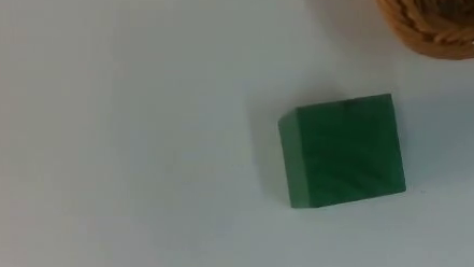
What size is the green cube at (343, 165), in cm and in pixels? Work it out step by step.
Actual span ≈ 4.8 cm
Edges: (333, 102), (349, 202)
Span in the image = √((349 - 333)² + (202 - 102)²) = 101 px
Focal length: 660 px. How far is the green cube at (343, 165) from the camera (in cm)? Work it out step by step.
Distance from the camera = focal length · actual span / span in the image = 660 · 4.8 / 101 = 31.4 cm
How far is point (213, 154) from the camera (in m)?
0.351
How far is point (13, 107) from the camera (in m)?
0.334
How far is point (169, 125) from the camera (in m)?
0.347
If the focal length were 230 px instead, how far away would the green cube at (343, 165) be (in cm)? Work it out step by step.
Distance from the camera = focal length · actual span / span in the image = 230 · 4.8 / 101 = 10.9 cm
